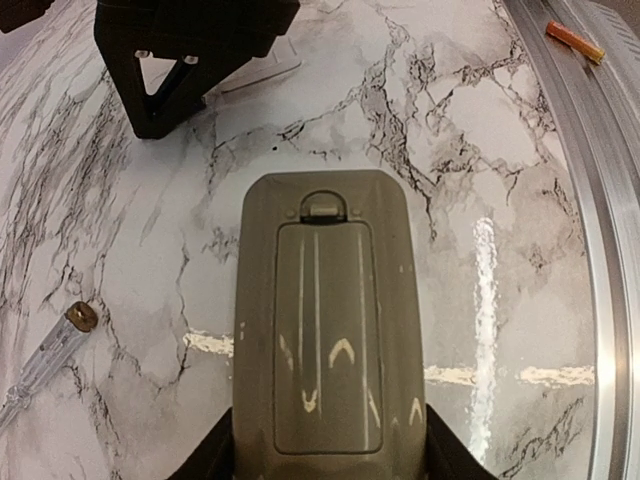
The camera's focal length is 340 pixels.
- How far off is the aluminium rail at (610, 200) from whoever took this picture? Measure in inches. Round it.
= 4
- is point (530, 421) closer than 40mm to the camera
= Nope
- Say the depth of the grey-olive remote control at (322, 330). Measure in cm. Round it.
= 7
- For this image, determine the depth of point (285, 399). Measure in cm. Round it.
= 7
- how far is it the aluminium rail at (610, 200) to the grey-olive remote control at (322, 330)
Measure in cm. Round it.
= 14
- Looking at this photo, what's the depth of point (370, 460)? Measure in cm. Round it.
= 6
